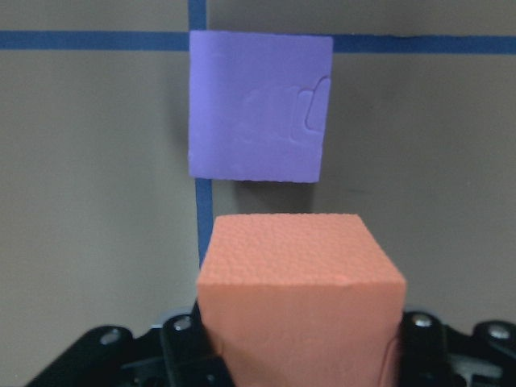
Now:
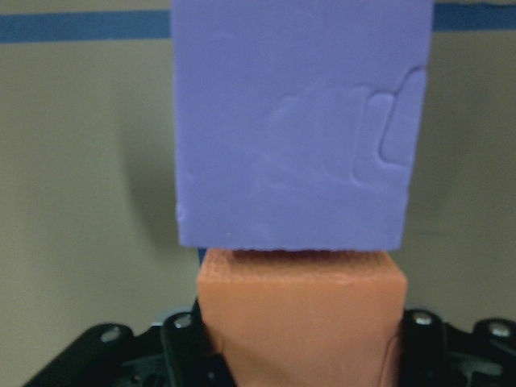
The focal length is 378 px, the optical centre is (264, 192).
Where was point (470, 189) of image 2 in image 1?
[384, 160]
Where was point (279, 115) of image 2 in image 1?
[248, 100]
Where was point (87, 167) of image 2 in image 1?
[117, 136]
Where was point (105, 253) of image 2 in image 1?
[127, 200]
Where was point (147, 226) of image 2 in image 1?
[159, 181]
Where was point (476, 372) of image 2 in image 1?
on the gripper
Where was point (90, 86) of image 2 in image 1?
[123, 80]
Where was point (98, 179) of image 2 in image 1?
[125, 145]
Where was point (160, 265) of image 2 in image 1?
[166, 210]
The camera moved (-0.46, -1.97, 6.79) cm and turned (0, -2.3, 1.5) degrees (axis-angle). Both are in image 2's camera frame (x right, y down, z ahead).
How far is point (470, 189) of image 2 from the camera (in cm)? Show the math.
Match in image 1: (384, 160)
Lens distortion: small
Without the rotation = (384, 160) rotated by (0, 2.3, -1.5) degrees = (400, 156)
Parallax in x = 400 − 470 = -70 px
Pixels from centre = 400 − 264 = 136 px
Depth = (focal length × move right − pixels from centre × move ahead) / parallax = (378 × (-0.46) − 136 × 6.79) / (-70) = (-173.88 − 923.44) / (-70) = -1097.32 / (-70) = 15.7 cm
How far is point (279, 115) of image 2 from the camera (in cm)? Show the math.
Match in image 1: (248, 100)
Lens distortion: small
Without the rotation = (248, 100) rotated by (0, 2.3, -1.5) degrees = (261, 100)
Parallax in x = 261 − 279 = -18 px
Pixels from centre = 261 − 264 = -3 px
Depth = (focal length × move right − pixels from centre × move ahead) / parallax = (378 × (-0.46) − (-3) × 6.79) / (-18) = (-173.88 − (-20.37)) / (-18) = -153.51 / (-18) = 8.5 cm
